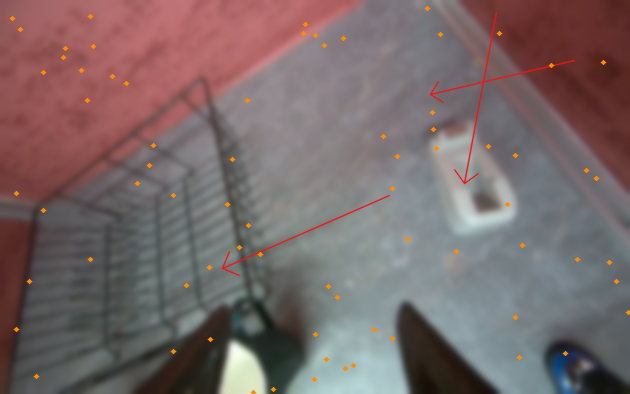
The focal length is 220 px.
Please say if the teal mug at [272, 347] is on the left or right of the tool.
left

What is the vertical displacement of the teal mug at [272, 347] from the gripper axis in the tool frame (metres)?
down by 0.164 metres

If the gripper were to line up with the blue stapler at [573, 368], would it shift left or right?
right

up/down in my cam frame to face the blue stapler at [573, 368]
down

